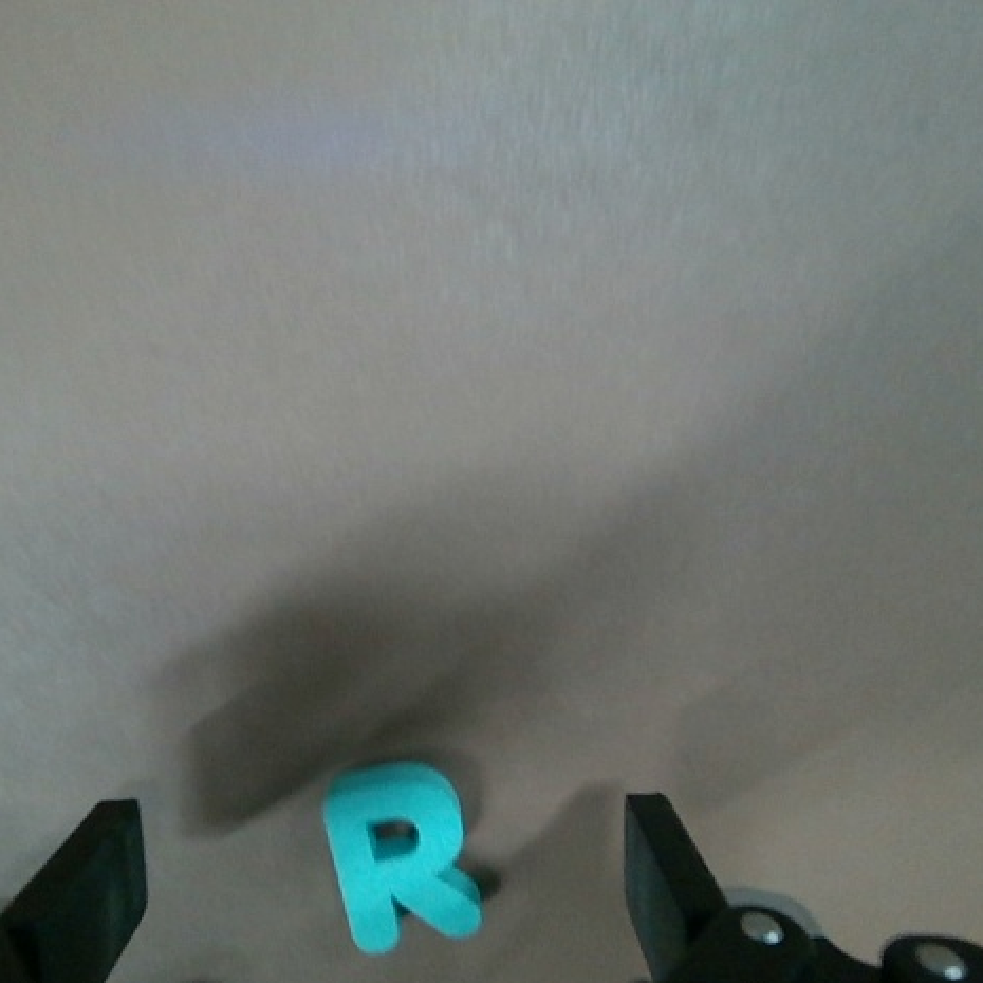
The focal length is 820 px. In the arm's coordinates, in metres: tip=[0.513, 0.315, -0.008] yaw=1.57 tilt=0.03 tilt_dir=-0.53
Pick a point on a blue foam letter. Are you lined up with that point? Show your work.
Blue foam letter: pixel (385, 872)
Going straight down, the gripper lands at: (386, 808)
Gap right in the image ≈ 0.000 m
Gap up in the image ≈ -0.011 m
Image right, in the arm's axes = (cos(yaw), sin(yaw)) = (cos(1.57), sin(1.57)) = (0.001, 1.000)
Image up, in the arm's axes = (-sin(yaw), cos(yaw)) = (-1.000, 0.001)
Move = gap right × image right + gap up × image up = 0.000 × (0.001, 1.000) + (-0.011) × (-1.000, 0.001) = (0.011, 0.000) m
Goal = tip + move = (0.513, 0.315) + (0.011, 0.000) = (0.524, 0.315) m
Length of the move = √(0.011² + 0.000²) = 0.011 m
Lined up (within 0.02 m)? 0.011 < 0.02, so yes
